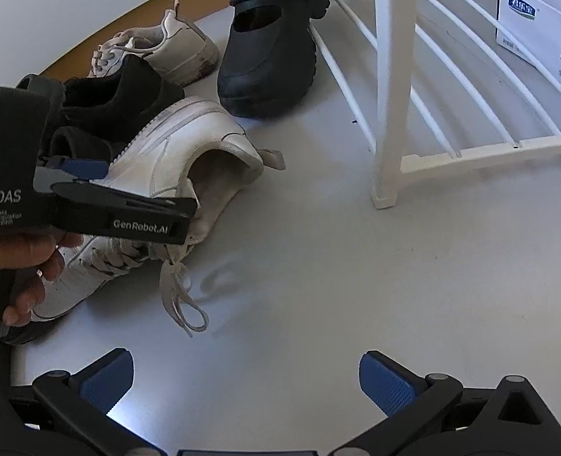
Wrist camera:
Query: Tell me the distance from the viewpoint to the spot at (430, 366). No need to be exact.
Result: 9 inches
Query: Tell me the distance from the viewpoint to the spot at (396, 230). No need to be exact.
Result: 12 inches
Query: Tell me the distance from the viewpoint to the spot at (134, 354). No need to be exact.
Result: 12 inches
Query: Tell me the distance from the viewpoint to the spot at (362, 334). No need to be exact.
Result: 10 inches
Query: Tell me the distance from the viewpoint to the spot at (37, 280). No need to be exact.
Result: 7 inches
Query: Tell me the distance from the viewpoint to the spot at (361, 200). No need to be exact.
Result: 13 inches
